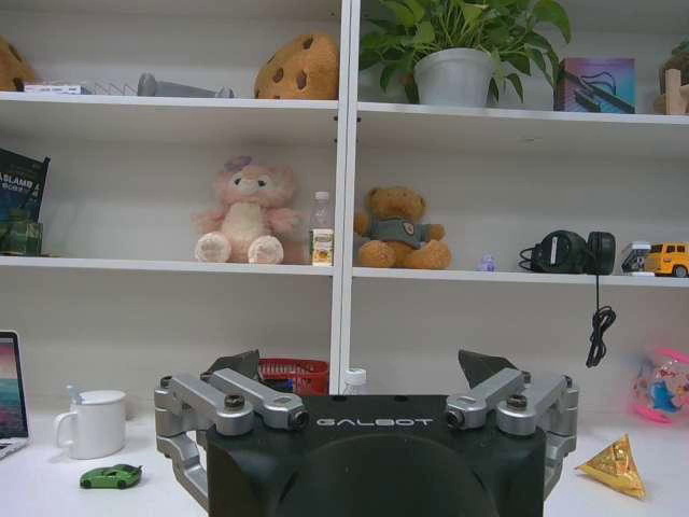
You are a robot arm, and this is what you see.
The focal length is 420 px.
Q: distance from the tiny green toy car at (111, 474) to the white mug at (95, 423), in mm? A rough figure will do.
A: ~126 mm.
Q: What is the distance between the camera and the tiny green toy car at (111, 474), in mm? A rough figure will do.
A: ~621 mm.
Q: Between the point at (310, 183) and the point at (233, 219), what's the distance, in mm? A rough figure will do.
A: ~242 mm.
